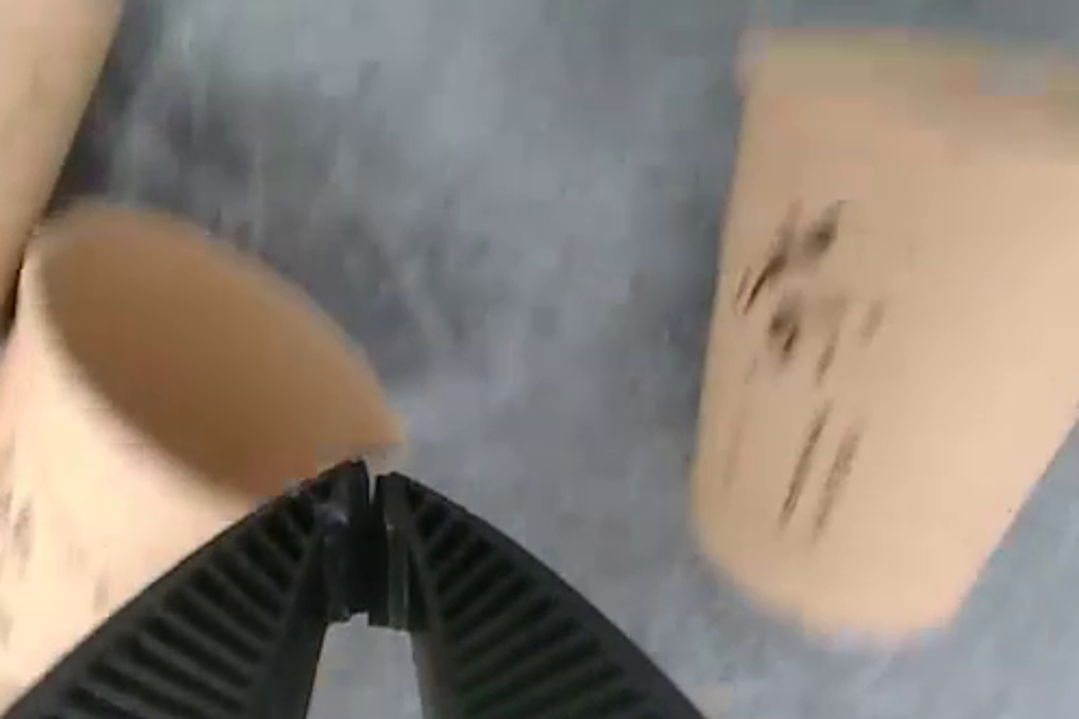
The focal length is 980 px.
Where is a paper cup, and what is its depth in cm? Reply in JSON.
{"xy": [915, 326], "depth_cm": 14.8}
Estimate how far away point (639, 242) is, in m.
0.203
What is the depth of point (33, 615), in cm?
16.1
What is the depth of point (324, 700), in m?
0.234
